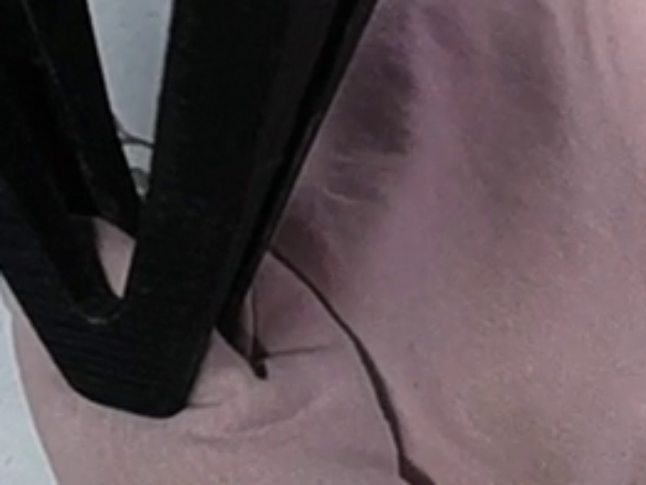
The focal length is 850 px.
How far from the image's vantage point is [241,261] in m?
0.089

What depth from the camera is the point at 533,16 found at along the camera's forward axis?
0.128m

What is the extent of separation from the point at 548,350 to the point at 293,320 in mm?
35

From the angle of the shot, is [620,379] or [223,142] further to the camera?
[620,379]

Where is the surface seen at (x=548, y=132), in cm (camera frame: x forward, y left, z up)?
(12.3, -3.4, 1.6)

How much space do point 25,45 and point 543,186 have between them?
0.244 ft

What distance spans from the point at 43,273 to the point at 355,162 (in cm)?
4.9

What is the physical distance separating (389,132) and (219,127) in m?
0.055

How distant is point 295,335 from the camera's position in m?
0.110

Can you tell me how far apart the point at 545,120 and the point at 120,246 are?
0.065 meters

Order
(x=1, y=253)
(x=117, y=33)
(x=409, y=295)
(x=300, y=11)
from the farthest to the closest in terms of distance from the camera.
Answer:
(x=117, y=33), (x=409, y=295), (x=1, y=253), (x=300, y=11)

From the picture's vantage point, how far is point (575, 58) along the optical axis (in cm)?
12.4

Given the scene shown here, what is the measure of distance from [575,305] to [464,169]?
2.6 cm

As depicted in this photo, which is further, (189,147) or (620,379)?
(620,379)

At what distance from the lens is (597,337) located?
0.113 m

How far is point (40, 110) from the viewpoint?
3.76 inches

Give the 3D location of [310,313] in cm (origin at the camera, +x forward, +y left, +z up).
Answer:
(11.2, 0.2, -0.9)

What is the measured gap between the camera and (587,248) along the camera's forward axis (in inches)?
4.62

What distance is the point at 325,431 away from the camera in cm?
10.2

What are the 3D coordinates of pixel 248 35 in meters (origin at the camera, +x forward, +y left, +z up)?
(0.065, 0.006, 0.016)

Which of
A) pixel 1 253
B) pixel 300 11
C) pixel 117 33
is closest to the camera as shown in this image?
pixel 300 11

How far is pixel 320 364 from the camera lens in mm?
107

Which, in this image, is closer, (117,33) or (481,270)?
(481,270)
